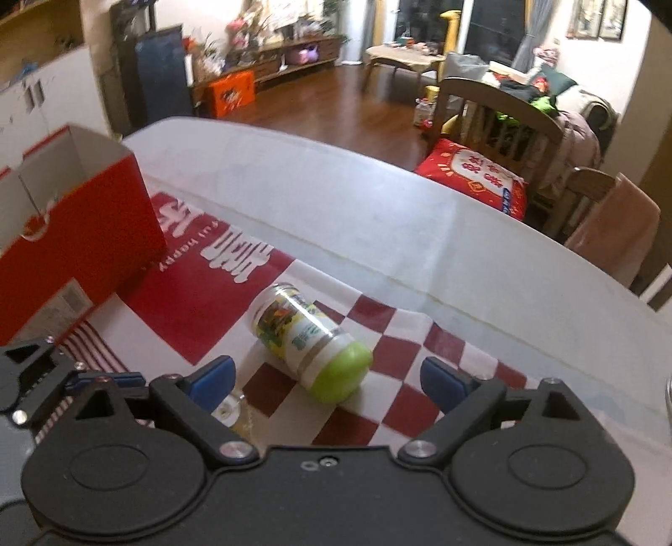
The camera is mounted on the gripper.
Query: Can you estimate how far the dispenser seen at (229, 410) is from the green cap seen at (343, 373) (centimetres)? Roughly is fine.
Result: 8 cm
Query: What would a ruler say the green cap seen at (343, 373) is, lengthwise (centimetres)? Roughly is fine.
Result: 4 cm
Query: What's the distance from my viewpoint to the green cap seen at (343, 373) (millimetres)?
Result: 176 mm
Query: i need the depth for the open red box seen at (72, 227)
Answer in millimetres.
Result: 180 mm
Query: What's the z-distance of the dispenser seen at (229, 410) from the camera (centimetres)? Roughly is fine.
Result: 18 cm
